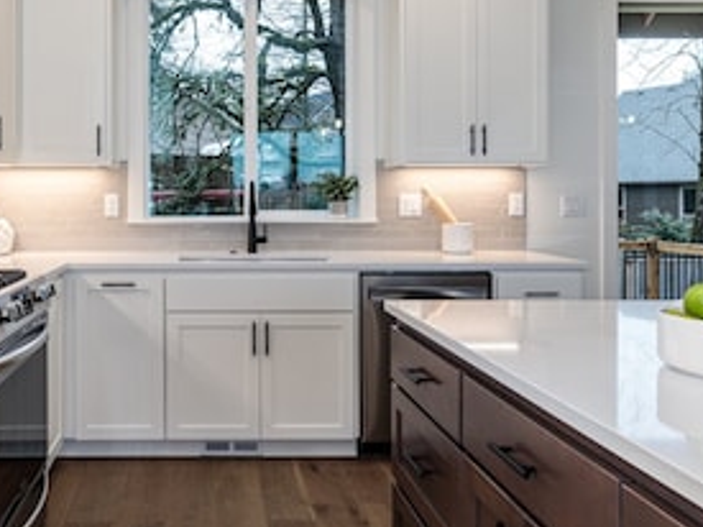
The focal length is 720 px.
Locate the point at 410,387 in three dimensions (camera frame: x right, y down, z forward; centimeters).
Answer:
(13, 31, 199)

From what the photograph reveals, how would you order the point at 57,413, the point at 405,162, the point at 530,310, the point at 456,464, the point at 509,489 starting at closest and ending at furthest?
the point at 509,489 → the point at 456,464 → the point at 530,310 → the point at 57,413 → the point at 405,162

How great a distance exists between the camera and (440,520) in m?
1.77

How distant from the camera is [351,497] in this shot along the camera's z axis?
3.10 m

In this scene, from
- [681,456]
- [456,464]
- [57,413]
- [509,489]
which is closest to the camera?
[681,456]

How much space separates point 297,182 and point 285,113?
0.39 meters

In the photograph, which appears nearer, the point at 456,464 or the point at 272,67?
the point at 456,464

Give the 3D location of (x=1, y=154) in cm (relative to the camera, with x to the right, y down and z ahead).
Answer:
(-157, -48, 299)

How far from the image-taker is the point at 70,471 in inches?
123

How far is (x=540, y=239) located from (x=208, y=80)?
2.00m

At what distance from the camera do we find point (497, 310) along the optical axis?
2098mm

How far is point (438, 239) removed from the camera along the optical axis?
162 inches

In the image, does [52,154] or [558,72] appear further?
[558,72]

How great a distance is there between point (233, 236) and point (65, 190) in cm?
94

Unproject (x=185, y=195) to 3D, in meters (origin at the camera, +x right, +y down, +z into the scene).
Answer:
(-0.92, -0.37, 3.85)

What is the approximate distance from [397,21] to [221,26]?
95 centimetres

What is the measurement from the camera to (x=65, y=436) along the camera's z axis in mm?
3212

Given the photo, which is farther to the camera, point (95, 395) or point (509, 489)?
point (95, 395)

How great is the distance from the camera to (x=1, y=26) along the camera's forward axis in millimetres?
2917

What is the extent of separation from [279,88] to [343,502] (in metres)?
2.15

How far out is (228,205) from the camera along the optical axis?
3.91 m

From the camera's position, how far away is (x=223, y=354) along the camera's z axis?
10.9 feet

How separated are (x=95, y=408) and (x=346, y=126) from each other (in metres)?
1.98
